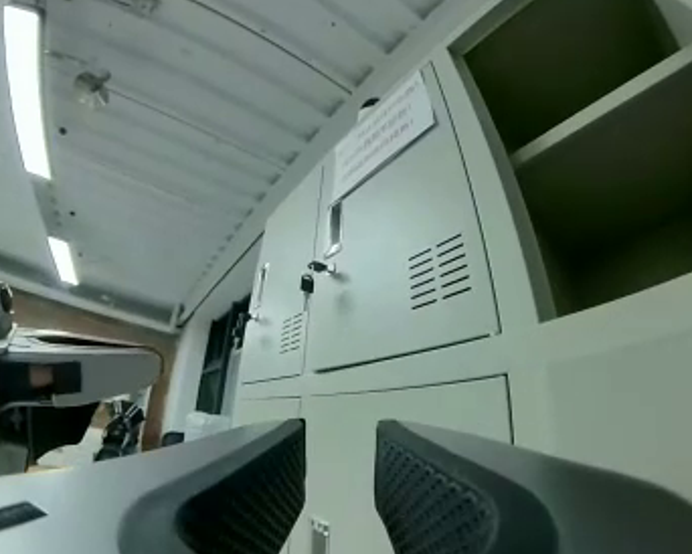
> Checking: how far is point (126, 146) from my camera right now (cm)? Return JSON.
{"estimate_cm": 173.9}
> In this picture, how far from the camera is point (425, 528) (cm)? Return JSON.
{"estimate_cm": 7.4}
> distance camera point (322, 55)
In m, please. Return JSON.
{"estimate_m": 1.331}
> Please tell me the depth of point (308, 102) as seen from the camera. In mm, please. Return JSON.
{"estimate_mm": 1575}
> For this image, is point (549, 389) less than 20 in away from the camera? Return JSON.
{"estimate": true}
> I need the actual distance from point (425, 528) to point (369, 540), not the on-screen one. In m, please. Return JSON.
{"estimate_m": 0.236}
